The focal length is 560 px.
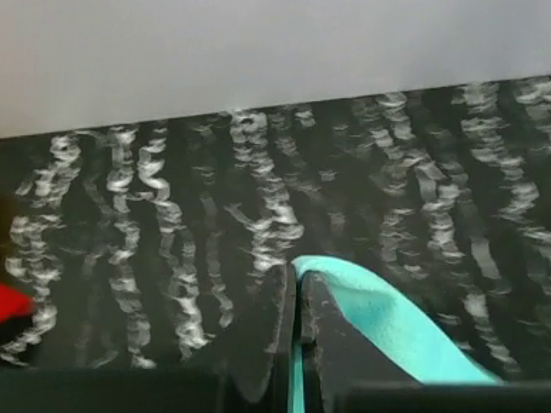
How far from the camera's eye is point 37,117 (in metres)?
0.708

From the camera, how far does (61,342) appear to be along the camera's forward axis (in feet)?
1.920

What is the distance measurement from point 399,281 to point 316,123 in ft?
0.847

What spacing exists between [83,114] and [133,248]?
19.7 centimetres

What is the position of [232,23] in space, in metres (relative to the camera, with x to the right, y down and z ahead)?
(-0.049, -0.213, 0.652)

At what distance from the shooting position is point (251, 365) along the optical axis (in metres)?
0.085

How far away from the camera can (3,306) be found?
21.62 inches

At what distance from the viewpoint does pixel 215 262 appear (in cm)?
64.6

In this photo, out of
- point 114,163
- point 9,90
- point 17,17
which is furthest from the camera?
point 114,163

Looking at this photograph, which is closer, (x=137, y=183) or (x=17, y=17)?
(x=17, y=17)

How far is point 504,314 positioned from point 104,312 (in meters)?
0.451

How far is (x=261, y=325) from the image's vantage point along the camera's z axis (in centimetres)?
10.4

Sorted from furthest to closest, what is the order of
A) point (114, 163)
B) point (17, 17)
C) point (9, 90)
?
1. point (114, 163)
2. point (9, 90)
3. point (17, 17)

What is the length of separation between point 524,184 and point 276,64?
1.217ft

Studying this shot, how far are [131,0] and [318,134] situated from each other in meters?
0.294

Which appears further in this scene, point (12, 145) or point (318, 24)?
point (12, 145)

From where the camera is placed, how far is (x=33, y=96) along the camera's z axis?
0.677m

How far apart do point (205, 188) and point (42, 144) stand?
8.67 inches

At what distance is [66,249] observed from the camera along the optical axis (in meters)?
0.645

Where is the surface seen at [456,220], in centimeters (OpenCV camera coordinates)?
(23.2, 1.8, 69.8)

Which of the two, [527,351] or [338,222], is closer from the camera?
[527,351]

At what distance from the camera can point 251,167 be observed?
0.726 meters

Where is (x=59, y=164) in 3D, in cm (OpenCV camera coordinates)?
(-27.0, -5.2, 71.2)
